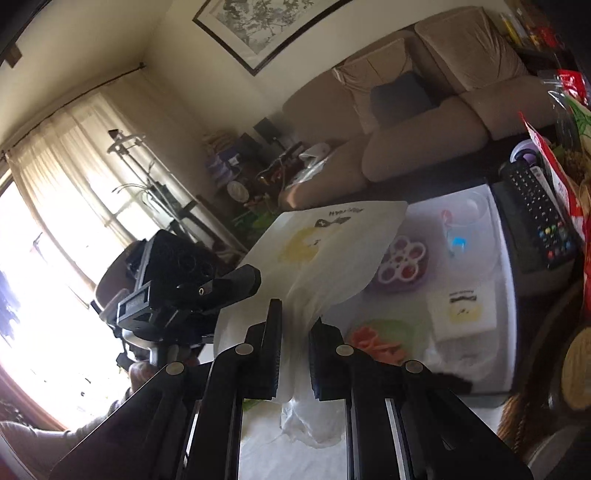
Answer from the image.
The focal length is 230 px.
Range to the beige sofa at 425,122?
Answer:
Maybe 31.5 inches.
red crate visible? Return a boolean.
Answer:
false
